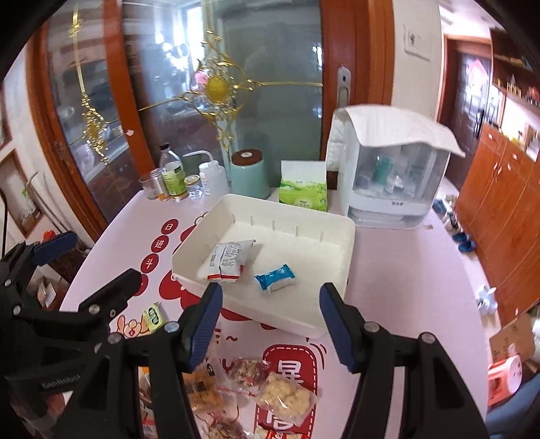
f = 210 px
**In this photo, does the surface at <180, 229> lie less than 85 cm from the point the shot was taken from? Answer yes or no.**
Yes.

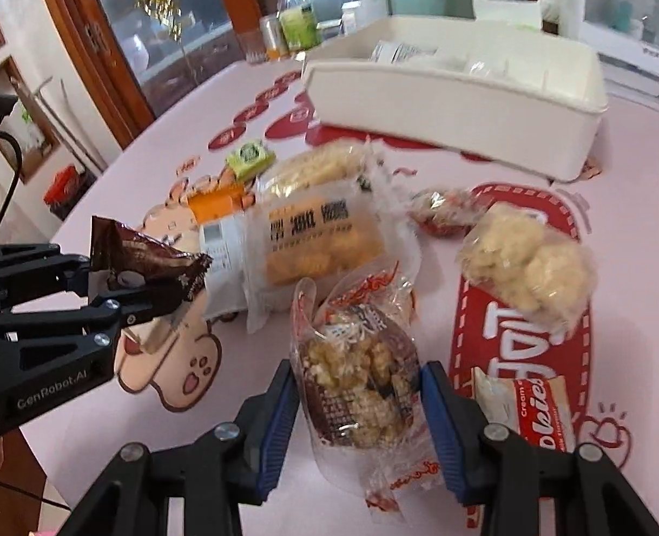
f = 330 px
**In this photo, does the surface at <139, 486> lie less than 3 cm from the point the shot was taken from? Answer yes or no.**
No.

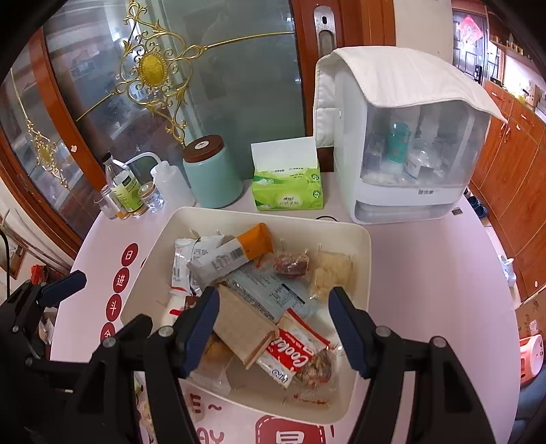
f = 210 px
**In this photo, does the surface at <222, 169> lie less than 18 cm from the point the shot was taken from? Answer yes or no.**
No.

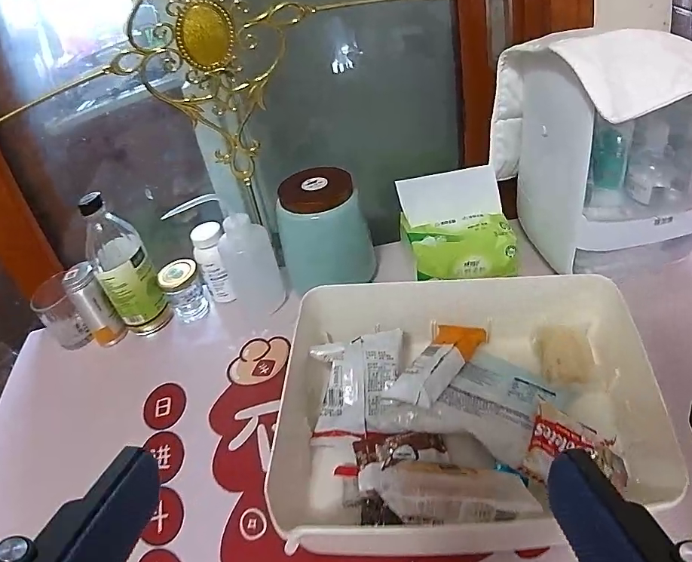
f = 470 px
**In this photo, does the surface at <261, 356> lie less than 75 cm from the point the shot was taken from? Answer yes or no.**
Yes.

